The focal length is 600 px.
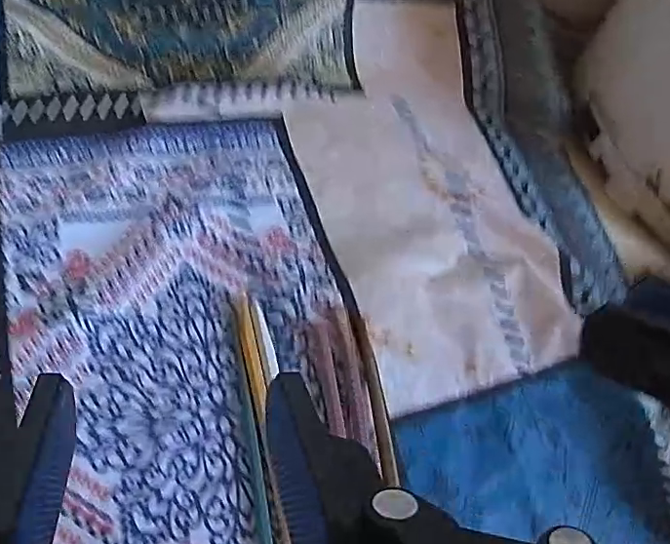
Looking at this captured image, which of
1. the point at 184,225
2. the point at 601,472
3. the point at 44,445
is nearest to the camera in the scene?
the point at 44,445

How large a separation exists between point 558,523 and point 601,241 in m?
0.221

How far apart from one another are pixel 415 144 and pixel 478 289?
0.109 meters

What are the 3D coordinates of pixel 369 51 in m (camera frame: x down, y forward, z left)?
(-0.162, 0.427, -0.031)

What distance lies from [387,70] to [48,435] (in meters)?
0.396

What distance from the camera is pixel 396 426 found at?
11.59 inches

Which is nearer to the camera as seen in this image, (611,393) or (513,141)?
(611,393)

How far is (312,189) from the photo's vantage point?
1.146 ft

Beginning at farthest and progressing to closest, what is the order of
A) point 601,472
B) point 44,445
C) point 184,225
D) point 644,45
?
point 644,45 > point 601,472 > point 184,225 > point 44,445

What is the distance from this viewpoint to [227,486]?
24.9cm

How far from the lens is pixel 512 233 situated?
39.0 centimetres

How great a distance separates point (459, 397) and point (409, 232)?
10.2 cm

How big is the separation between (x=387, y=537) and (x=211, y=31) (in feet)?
1.212

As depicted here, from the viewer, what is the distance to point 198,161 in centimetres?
33.1

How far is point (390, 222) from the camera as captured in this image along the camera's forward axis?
35.8 centimetres

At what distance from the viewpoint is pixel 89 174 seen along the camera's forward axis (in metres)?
0.297

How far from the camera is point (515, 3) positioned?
0.446m

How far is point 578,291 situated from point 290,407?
1.081 feet

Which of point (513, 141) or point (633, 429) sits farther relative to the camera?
point (513, 141)

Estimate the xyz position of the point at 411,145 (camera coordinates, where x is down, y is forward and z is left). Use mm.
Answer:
(-83, 398, -53)

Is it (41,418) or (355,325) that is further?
(355,325)

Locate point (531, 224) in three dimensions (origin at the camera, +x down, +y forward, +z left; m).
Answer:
(-0.030, 0.397, -0.136)

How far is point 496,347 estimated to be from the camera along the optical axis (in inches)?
13.50
